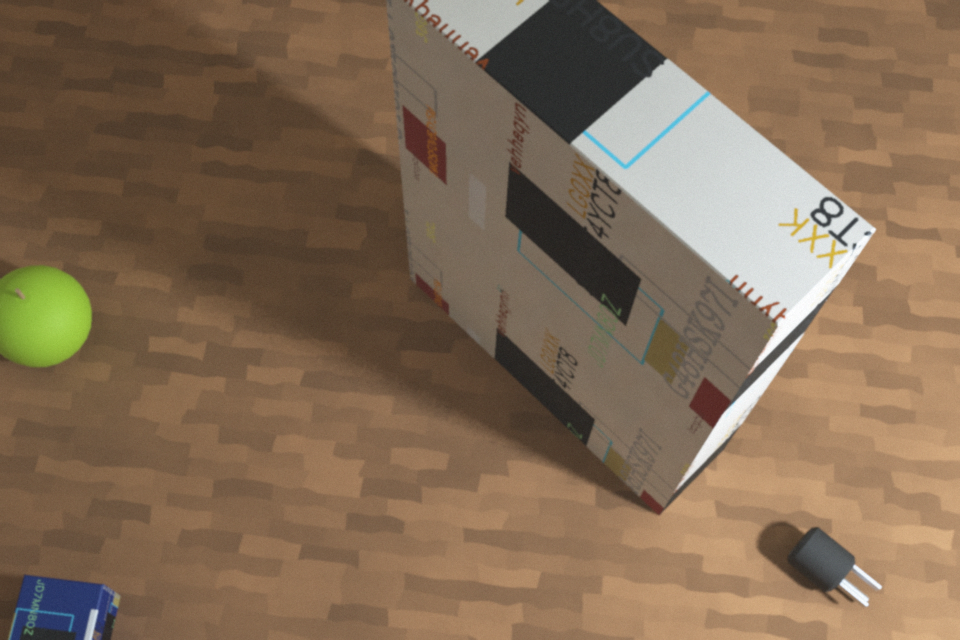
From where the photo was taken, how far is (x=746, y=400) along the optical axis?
59.8cm

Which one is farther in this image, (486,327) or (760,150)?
(486,327)

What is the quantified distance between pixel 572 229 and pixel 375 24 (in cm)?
37.4

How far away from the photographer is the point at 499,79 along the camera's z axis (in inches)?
19.44

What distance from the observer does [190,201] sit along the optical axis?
2.630 ft

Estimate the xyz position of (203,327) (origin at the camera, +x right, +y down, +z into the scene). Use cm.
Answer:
(-17.0, 0.5, 76.9)

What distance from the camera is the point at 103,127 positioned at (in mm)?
821

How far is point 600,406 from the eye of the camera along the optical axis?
67.2 centimetres

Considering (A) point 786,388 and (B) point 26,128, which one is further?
(B) point 26,128

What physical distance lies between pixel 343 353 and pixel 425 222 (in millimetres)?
122

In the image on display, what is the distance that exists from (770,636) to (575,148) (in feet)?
1.156

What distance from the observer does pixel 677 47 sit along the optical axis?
852 mm

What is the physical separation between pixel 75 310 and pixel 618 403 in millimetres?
321

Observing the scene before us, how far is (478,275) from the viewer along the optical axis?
67.6 cm

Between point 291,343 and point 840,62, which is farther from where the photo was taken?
point 840,62

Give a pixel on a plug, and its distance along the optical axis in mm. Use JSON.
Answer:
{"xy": [828, 564], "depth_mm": 690}

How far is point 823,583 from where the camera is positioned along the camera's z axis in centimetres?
69.5

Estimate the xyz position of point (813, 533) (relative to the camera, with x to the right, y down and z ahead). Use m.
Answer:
(0.186, 0.119, 0.697)
